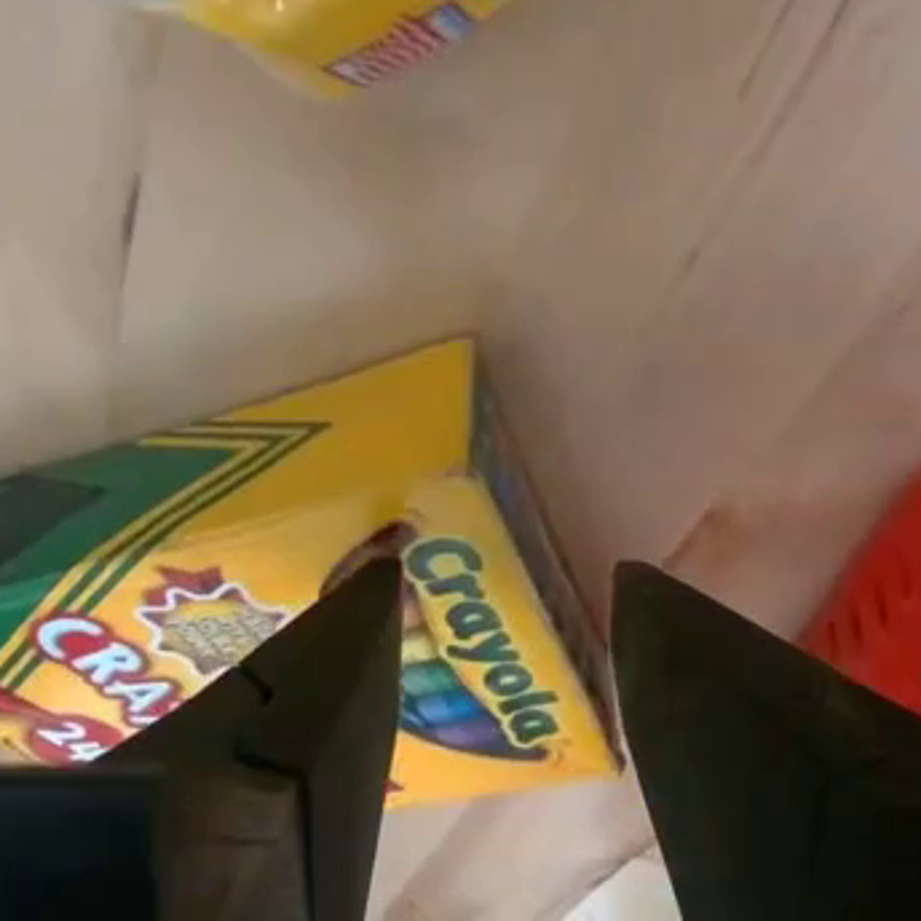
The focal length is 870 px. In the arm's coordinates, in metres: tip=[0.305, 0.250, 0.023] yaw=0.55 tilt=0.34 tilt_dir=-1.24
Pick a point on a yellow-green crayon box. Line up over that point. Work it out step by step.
Yellow-green crayon box: pixel (100, 576)
Going straight down, the gripper lands at: (527, 572)
Gap right in the picture ≈ -0.056 m
Gap up in the picture ≈ -0.004 m
Picture right, in the arm's axes = (cos(yaw), sin(yaw)) = (cos(0.55), sin(0.55)) = (0.853, 0.523)
Picture up, in the arm's axes = (-sin(yaw), cos(yaw)) = (-0.523, 0.853)
Move = gap right × picture right + gap up × picture up = -0.056 × (0.853, 0.523) + (-0.004) × (-0.523, 0.853) = (-0.046, -0.033) m
Target = tip + move = (0.305, 0.250) + (-0.046, -0.033) = (0.259, 0.217) m
Length of the move = √((-0.046)² + (-0.033)²) = 0.057 m
Already lined up (within 0.02 m)? 0.057 ≥ 0.02, so no
